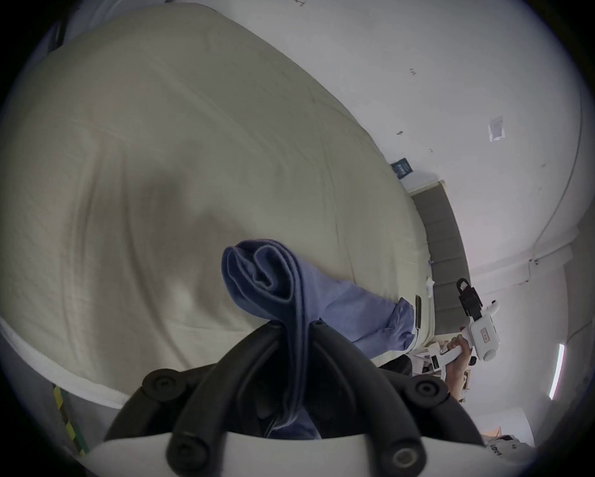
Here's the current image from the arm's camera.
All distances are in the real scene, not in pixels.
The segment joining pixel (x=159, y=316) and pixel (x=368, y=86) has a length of 47.7in.
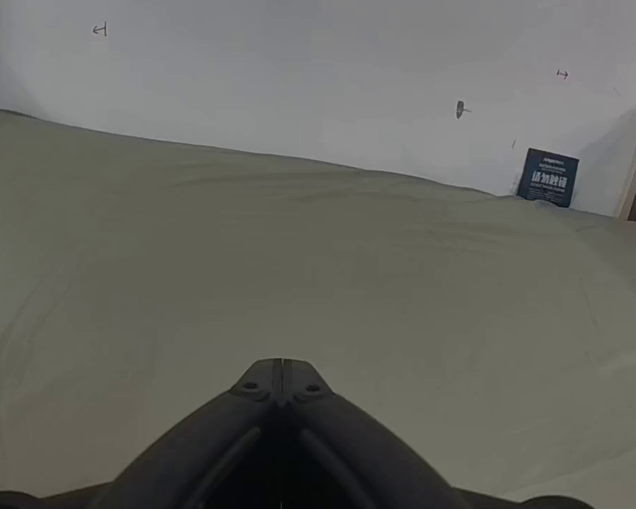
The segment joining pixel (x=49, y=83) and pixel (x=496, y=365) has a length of 50.3in.
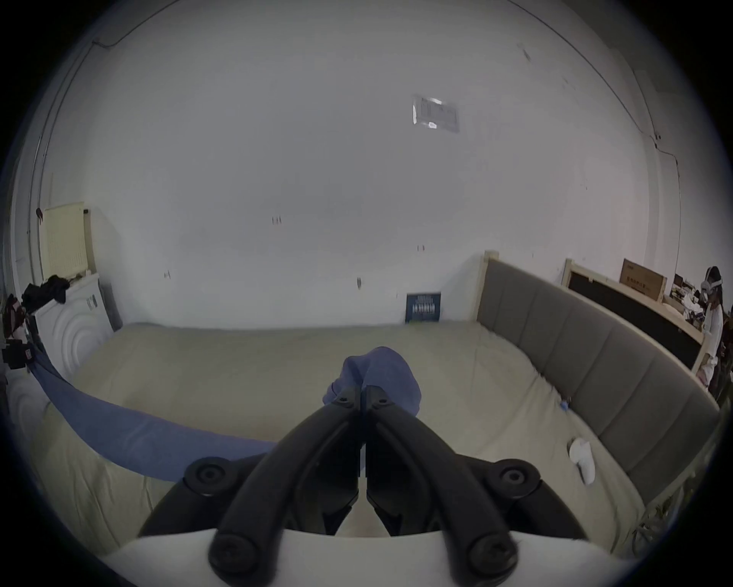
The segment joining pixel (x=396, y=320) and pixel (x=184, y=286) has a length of 42.3in.
